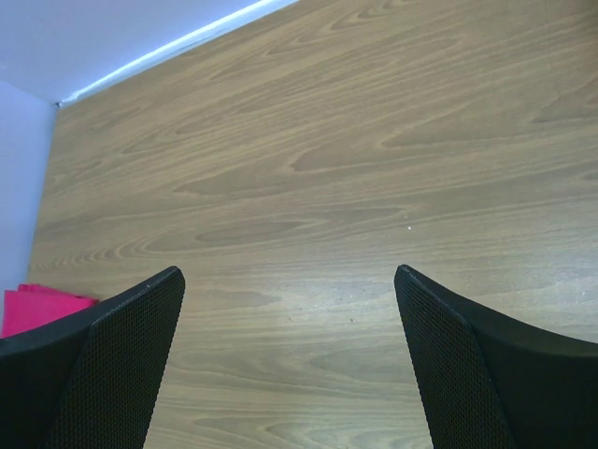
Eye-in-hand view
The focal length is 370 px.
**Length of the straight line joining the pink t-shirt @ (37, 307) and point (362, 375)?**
around 52.7 cm

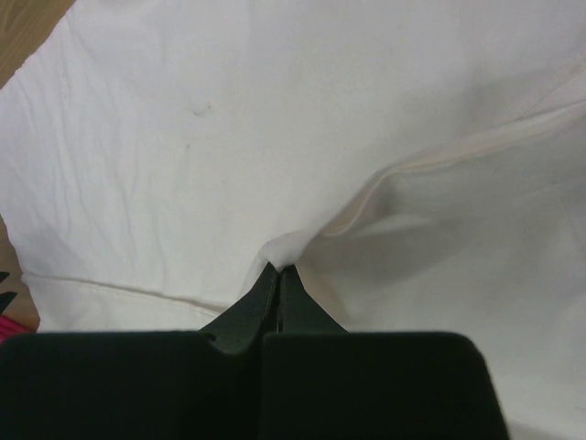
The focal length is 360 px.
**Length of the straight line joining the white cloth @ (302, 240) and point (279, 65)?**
around 9.5 cm

